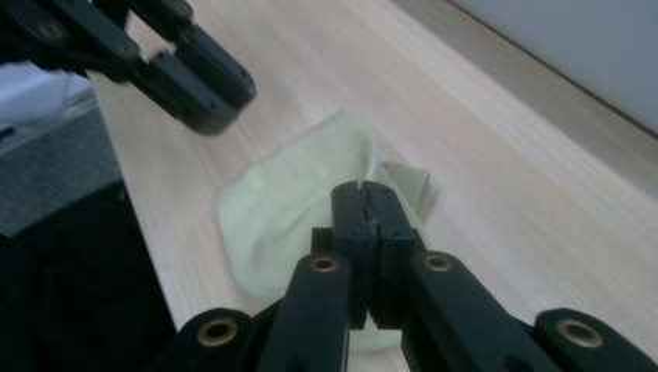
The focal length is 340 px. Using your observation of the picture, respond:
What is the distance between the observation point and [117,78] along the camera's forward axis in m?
0.13

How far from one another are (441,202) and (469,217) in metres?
0.01

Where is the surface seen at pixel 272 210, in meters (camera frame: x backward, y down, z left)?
(-0.171, 0.012, 0.028)

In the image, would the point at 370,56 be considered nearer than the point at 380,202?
No

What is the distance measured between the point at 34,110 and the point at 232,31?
1.24m

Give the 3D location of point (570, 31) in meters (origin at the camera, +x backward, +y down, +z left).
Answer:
(-0.178, -0.082, -0.128)

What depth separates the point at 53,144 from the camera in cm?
105.1

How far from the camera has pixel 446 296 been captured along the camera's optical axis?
0.06 meters

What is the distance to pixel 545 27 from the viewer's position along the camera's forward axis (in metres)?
0.19

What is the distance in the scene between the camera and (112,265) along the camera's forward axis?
25.3 centimetres

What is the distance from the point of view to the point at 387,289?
7.1 centimetres

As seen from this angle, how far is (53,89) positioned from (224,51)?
1355 mm

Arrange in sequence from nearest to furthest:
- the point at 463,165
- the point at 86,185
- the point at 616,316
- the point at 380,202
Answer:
the point at 380,202, the point at 616,316, the point at 463,165, the point at 86,185

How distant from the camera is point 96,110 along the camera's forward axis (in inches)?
43.06

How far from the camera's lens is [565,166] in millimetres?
173

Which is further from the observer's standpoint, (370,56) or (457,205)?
(370,56)

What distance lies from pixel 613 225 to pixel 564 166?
35mm
